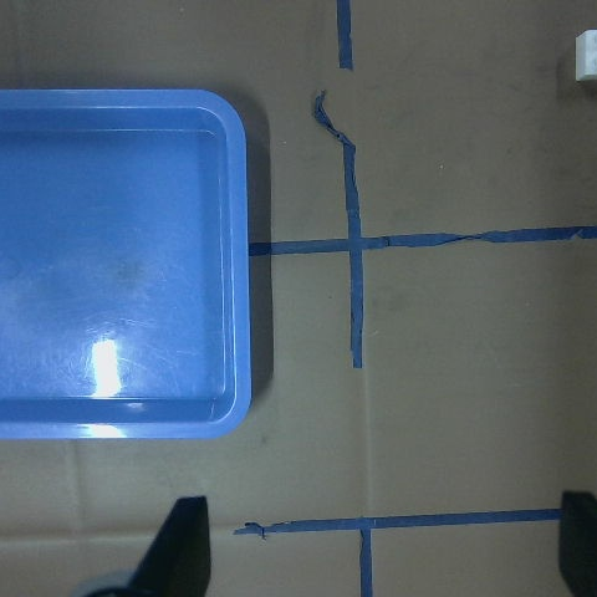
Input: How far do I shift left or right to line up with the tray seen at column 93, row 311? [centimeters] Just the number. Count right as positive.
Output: -21
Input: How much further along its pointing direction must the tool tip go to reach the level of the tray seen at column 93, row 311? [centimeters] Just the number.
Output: 31
